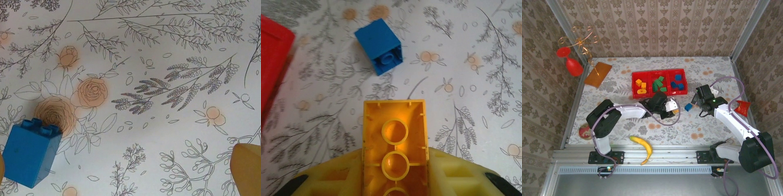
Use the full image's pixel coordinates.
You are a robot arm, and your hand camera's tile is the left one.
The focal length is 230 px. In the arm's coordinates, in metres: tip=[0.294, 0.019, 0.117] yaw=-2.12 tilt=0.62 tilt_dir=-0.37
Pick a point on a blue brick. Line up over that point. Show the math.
Blue brick: at (32, 152)
Spot straight below the gripper: (132, 131)
Error right in the image: about -0.073 m
Error up in the image: about -0.012 m
Image right, in the arm's axes = (cos(yaw), sin(yaw)) = (cos(-2.12), sin(-2.12)) = (-0.522, -0.853)
Image up, in the arm's axes = (-sin(yaw), cos(yaw)) = (0.853, -0.522)
Move = error right * image right + error up * image up = -0.073 * (-0.522, -0.853) + (-0.012) * (0.853, -0.522) = (0.028, 0.069) m
Target = tip + move = (0.294, 0.019) + (0.028, 0.069) = (0.322, 0.088) m
Distance to move = sqrt(0.028^2 + 0.069^2) = 0.074 m
Lined up already (within 0.02 m)? 0.074 >= 0.02, so no
